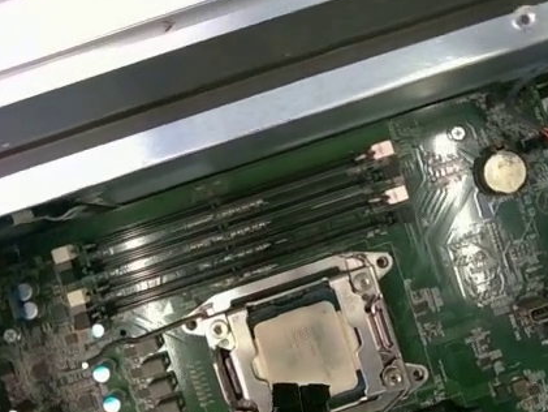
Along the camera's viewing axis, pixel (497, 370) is twenty-four centimetres out.
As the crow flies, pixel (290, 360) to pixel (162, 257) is eight centimetres.
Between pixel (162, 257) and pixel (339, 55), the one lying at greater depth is pixel (162, 257).
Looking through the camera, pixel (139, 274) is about twenty-four centimetres away.
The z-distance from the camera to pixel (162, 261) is twenty-four centimetres.
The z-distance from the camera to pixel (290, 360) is twenty-three centimetres.
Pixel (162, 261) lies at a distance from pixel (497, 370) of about seventeen centimetres.
